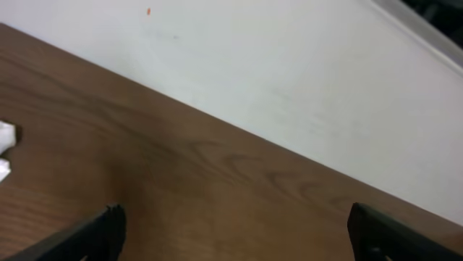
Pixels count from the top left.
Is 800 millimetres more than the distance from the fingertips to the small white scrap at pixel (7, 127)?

yes

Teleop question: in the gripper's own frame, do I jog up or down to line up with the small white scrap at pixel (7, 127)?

down

